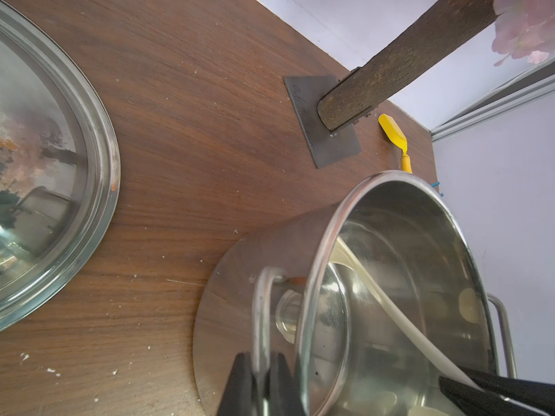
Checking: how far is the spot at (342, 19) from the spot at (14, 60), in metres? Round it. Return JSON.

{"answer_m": 0.48}

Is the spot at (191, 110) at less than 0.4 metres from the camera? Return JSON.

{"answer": true}

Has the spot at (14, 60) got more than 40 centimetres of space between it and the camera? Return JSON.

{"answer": false}

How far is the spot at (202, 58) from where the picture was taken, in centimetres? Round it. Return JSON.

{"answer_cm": 31}

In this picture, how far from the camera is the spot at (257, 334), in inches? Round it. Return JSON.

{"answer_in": 4}

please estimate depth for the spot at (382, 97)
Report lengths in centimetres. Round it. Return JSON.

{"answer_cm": 37}

